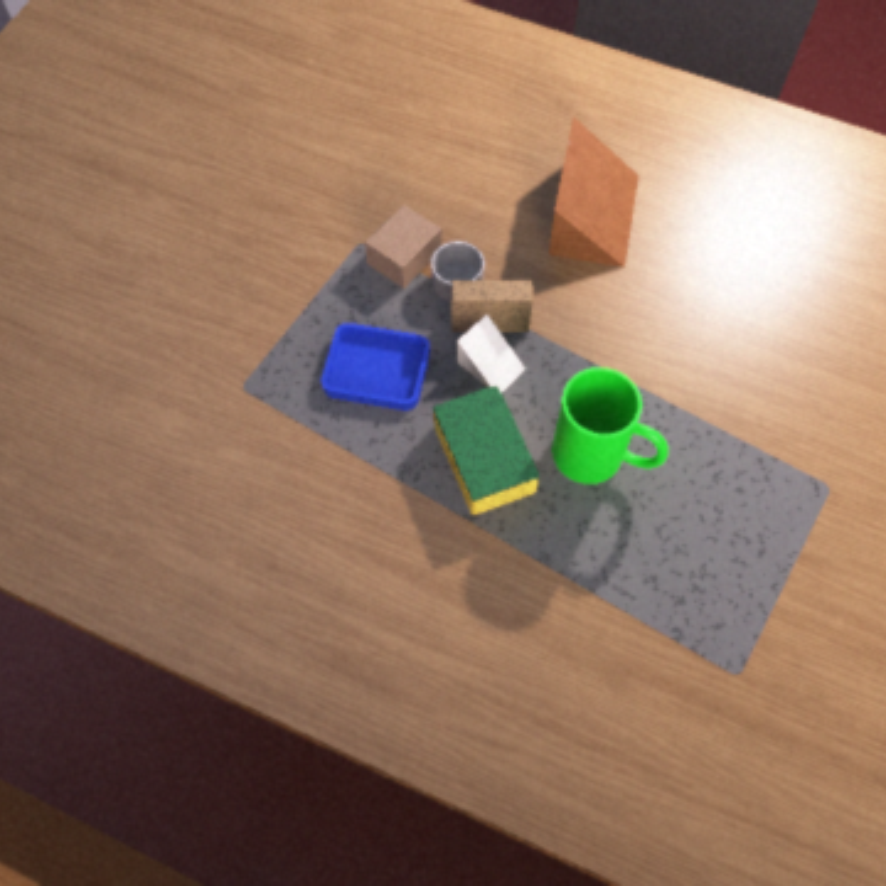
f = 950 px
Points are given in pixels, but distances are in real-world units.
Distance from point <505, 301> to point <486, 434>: 14.0cm
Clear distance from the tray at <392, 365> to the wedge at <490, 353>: 3.0cm
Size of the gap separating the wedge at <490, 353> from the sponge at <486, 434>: 1.1cm
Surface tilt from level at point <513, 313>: 89°
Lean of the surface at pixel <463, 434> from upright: 89°
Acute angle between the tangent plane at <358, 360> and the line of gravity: 90°
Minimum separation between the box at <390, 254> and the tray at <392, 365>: 6.1cm
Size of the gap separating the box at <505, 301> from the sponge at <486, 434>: 8.4cm
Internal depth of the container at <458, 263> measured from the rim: 3.2cm
